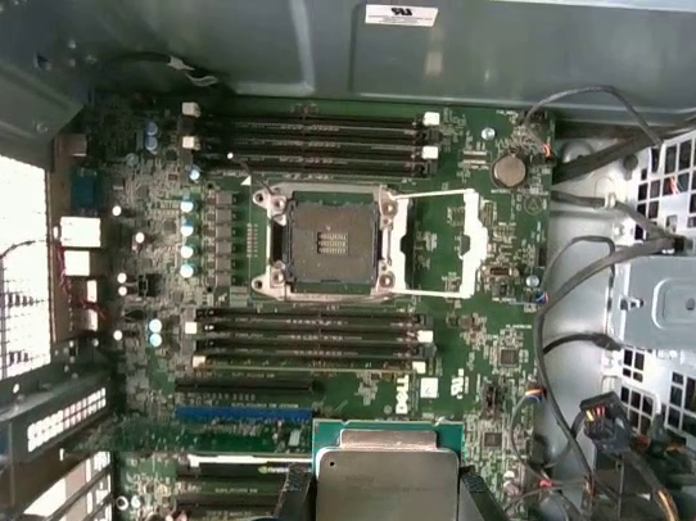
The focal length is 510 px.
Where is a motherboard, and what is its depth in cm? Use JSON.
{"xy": [322, 259], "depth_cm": 33.3}
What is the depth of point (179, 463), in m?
0.34
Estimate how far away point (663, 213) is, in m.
0.32
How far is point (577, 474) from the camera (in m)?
0.36
